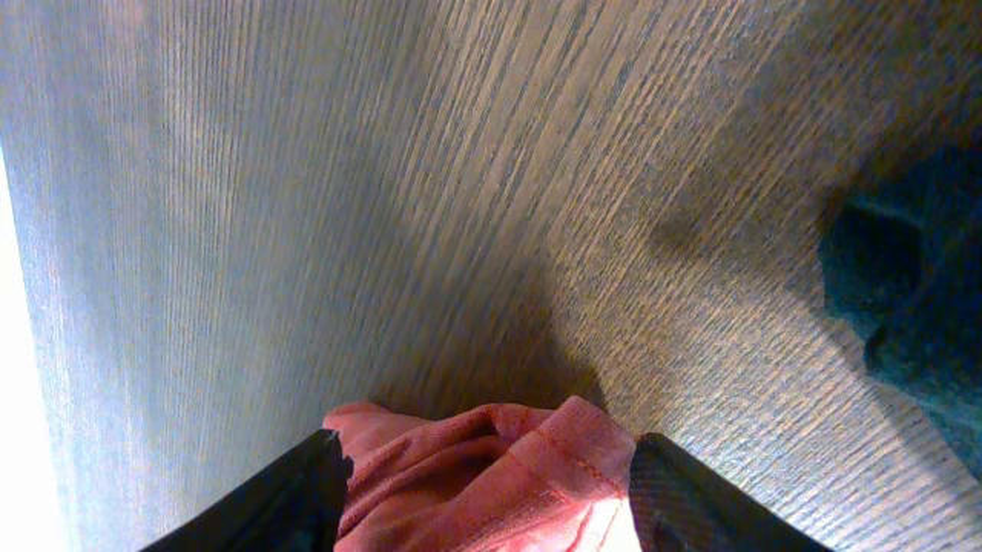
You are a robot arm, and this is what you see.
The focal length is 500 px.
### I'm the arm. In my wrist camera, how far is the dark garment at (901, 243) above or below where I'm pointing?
Up by 4.1 cm

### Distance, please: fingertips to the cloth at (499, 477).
0.5 cm

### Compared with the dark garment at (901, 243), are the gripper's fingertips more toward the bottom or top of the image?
Bottom

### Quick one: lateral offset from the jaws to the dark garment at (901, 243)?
Right by 7.1 cm

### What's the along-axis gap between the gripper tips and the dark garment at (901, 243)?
0.8 cm

